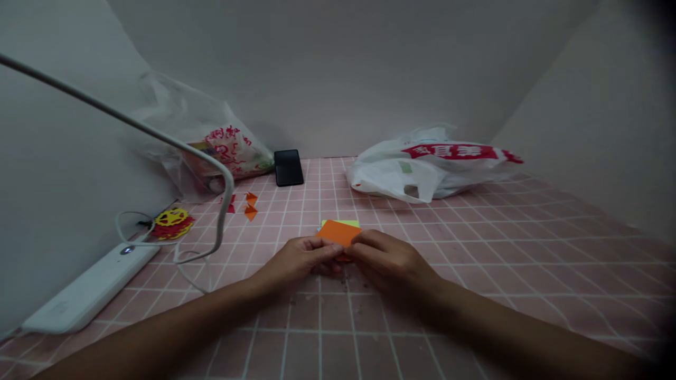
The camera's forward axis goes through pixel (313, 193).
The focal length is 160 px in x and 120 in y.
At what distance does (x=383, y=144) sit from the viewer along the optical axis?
46.9 centimetres

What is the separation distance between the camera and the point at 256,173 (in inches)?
19.63

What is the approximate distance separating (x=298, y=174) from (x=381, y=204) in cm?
24.7

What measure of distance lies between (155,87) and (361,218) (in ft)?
1.863

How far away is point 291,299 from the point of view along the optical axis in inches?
9.05

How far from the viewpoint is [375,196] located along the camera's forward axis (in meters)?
0.399

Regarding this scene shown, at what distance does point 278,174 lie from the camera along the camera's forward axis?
485 millimetres

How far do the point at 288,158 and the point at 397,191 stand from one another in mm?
340

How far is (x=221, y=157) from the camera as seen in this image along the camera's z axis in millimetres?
385

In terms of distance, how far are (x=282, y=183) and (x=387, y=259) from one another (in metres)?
0.361

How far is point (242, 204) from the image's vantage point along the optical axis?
41.5 cm

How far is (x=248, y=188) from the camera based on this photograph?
0.481m

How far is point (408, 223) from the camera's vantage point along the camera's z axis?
322 millimetres

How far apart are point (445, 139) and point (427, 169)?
0.951ft

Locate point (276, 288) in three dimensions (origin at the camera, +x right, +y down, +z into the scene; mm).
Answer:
(-41, 141, 184)

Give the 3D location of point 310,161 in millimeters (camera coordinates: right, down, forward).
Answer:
(-6, -147, 579)

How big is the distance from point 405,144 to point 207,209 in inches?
21.71

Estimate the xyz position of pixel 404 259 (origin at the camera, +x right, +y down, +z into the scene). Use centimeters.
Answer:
(9.4, 9.0, 16.8)
